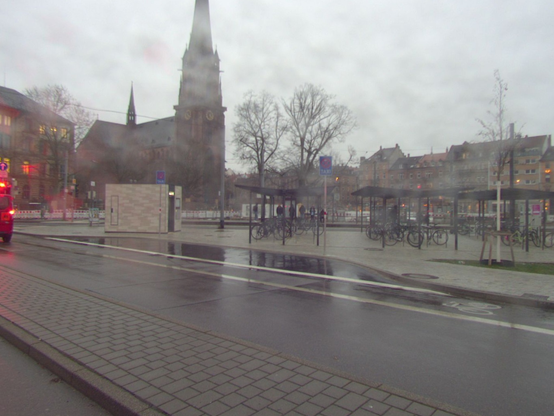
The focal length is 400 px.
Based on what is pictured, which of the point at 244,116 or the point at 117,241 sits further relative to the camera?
the point at 244,116

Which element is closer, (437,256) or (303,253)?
(303,253)

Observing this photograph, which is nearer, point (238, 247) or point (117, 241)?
point (238, 247)

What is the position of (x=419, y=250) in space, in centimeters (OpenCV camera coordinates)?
(584, 167, 1672)

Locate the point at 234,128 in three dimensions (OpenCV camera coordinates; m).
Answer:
(-7.00, -12.82, 66.32)

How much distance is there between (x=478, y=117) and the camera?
41.9ft

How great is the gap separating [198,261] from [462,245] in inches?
509

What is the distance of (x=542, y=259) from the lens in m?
14.5

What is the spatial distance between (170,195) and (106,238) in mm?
3874

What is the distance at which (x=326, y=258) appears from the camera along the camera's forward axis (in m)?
12.8

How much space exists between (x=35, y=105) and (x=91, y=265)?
68.8m

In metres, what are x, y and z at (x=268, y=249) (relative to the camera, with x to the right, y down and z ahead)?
(-0.32, 1.53, 15.64)

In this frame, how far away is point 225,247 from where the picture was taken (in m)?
15.9

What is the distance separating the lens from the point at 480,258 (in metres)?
14.7

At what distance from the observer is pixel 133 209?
23.4 meters

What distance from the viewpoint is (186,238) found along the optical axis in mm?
20831

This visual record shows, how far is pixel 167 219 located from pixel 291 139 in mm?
46227

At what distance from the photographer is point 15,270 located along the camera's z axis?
840cm

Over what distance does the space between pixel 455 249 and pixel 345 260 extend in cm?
769

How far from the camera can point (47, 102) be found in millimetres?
64280

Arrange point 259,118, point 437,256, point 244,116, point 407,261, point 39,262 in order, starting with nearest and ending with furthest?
point 39,262, point 407,261, point 437,256, point 244,116, point 259,118

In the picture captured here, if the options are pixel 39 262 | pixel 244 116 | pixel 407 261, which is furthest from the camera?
pixel 244 116

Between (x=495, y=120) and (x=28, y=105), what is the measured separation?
7165 cm
